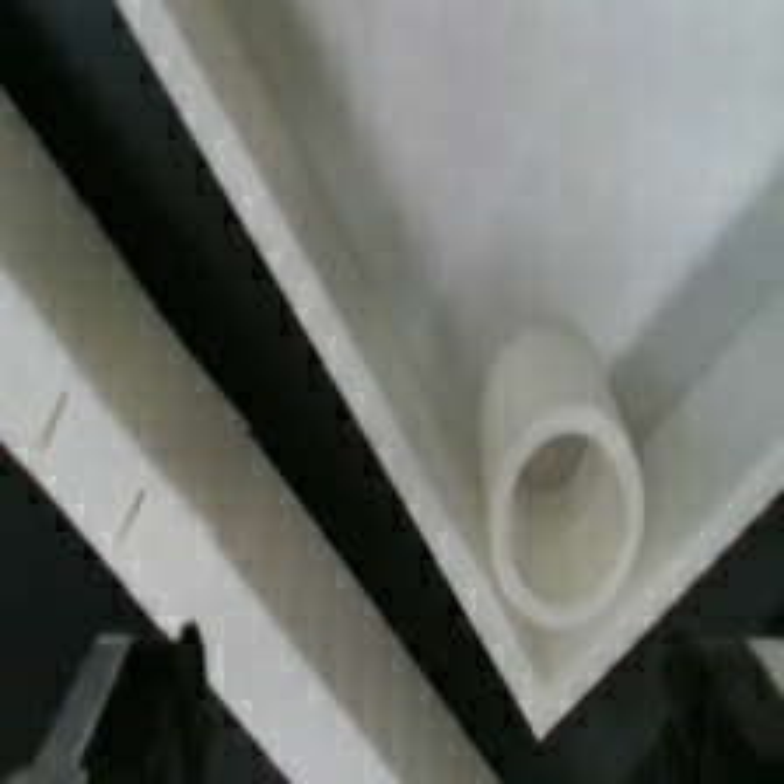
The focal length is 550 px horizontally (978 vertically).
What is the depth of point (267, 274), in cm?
13.9
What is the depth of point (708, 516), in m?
0.126
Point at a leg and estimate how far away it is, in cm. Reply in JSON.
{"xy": [561, 512], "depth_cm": 14.8}
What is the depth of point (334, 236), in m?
0.126
